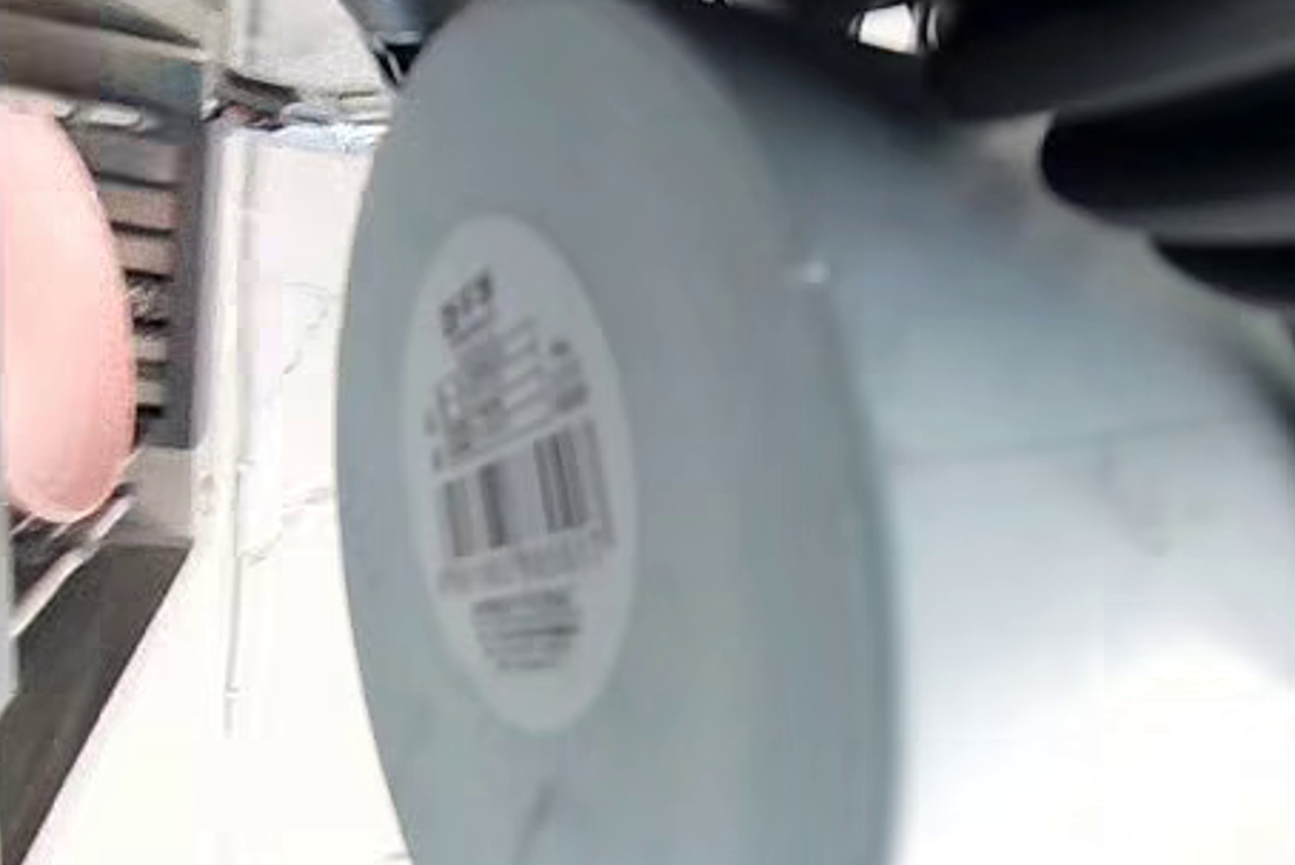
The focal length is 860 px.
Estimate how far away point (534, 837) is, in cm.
7.6
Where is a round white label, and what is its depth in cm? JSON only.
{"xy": [514, 412], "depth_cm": 7.5}
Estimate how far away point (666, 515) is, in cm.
6.2
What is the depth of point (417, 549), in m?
0.09
